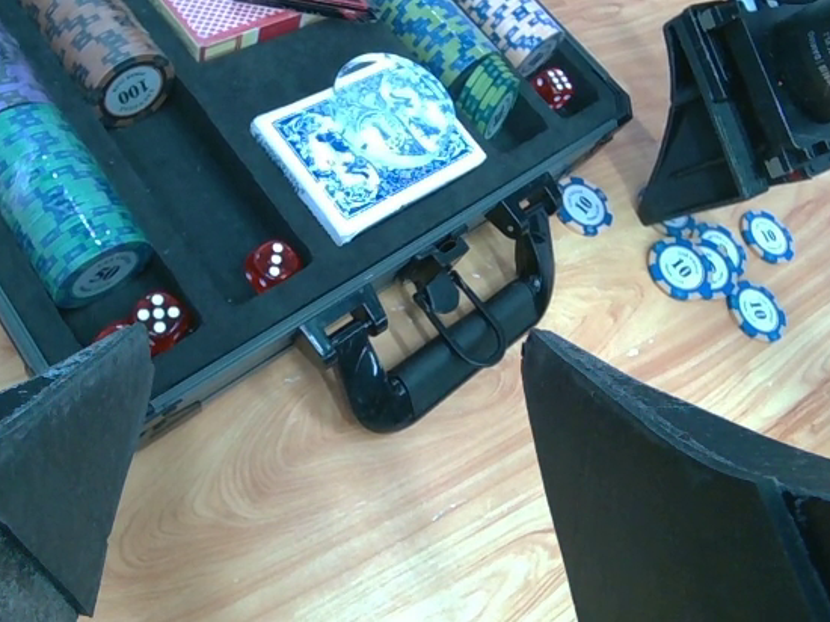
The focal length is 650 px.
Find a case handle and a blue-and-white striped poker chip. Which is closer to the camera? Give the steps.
Case handle: at (394, 394), depth ≈ 27.8 cm
Blue-and-white striped poker chip: at (759, 313), depth ≈ 38.9 cm
Depths: 27.8 < 38.9
Closer to the camera: case handle
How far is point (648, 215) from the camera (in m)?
0.39
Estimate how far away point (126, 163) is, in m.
0.26
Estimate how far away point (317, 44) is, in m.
0.32
